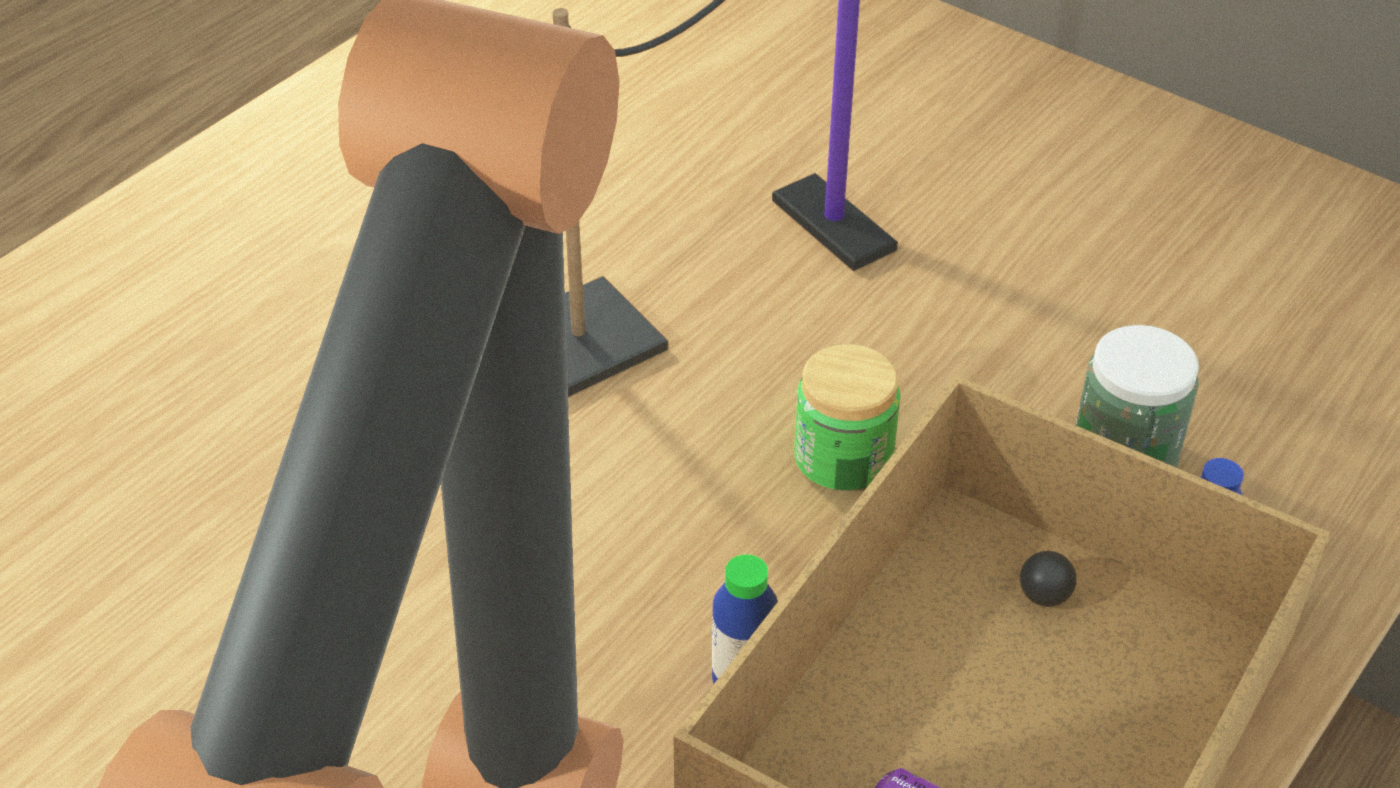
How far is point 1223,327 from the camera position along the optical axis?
1669 millimetres

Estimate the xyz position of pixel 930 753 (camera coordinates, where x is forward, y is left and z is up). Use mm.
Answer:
(1342, -165, -258)

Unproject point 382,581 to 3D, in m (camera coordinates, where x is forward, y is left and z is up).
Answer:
(0.780, 0.132, -0.078)

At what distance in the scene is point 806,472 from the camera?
1528 millimetres

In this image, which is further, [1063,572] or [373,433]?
[1063,572]

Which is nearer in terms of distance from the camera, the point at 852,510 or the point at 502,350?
the point at 502,350

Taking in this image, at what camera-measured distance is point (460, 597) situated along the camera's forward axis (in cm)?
100.5

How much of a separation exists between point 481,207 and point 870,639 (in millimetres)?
713

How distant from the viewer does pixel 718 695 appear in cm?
123.7

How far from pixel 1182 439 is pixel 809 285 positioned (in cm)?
37.9

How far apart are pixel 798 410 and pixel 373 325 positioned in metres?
0.753

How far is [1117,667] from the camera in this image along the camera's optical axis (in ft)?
4.584

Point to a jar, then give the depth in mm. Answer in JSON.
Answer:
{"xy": [1141, 391], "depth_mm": 1446}

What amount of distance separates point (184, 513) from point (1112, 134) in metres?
0.972

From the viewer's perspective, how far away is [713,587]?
4.772 feet

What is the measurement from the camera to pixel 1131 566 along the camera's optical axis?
1.463 m

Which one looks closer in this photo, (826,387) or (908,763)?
(908,763)

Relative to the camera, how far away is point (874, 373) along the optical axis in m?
1.487
